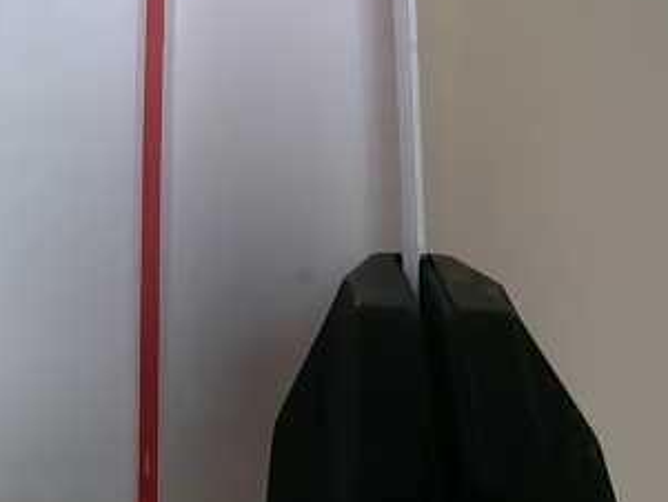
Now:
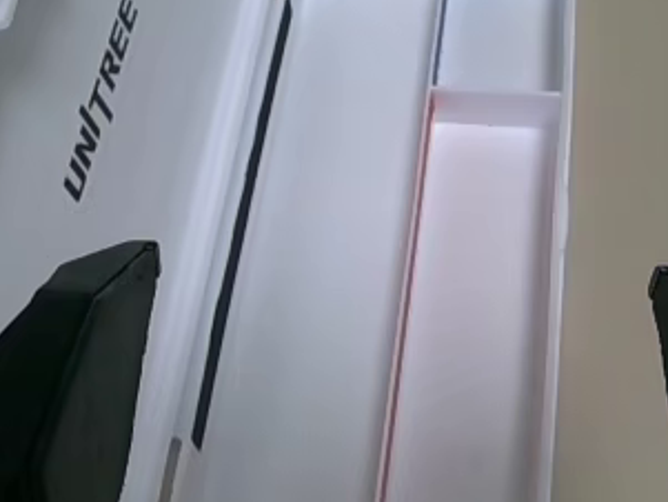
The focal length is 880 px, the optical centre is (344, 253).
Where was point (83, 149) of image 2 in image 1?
out of view
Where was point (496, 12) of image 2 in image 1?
out of view
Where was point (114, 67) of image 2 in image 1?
out of view
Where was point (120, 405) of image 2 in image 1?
on the gripper
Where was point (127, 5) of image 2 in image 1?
out of view
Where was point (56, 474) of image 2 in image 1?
on the gripper
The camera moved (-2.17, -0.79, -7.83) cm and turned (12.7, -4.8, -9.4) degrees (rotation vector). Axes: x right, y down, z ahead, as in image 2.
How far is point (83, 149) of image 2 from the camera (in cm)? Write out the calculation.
In image 1: out of view, so can't triangulate
Depth ≈ 19.4 cm
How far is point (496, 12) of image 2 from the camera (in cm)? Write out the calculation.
In image 1: out of view, so can't triangulate
Depth ≈ 26.1 cm
